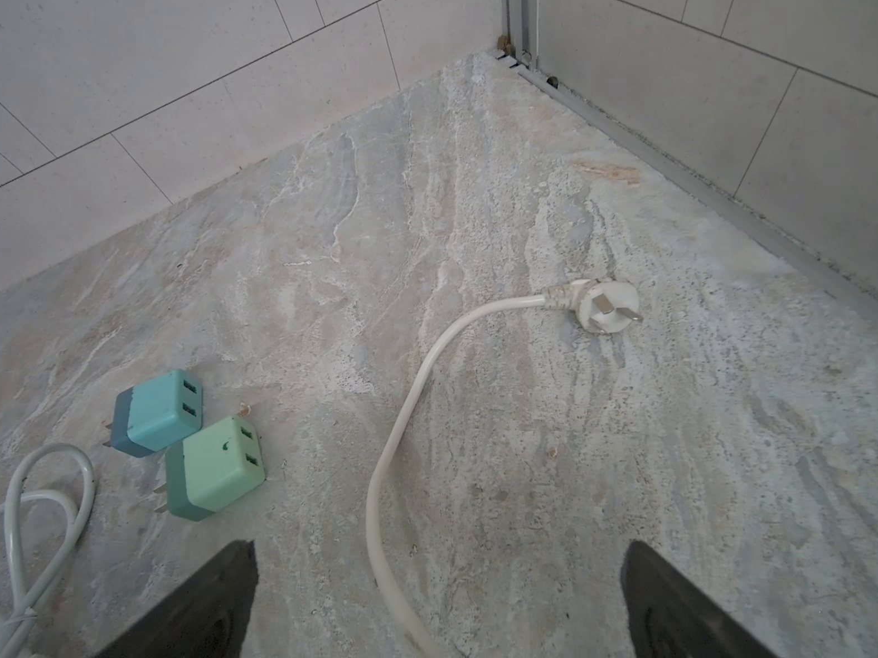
Input: Forward gap along the tool axis between gripper tips and the blue socket block at <160, 408>?
Output: 14.1 cm
Input: Tell me which way, left or right, the TCP should go for the blue socket block at <160, 408>.
Output: Left
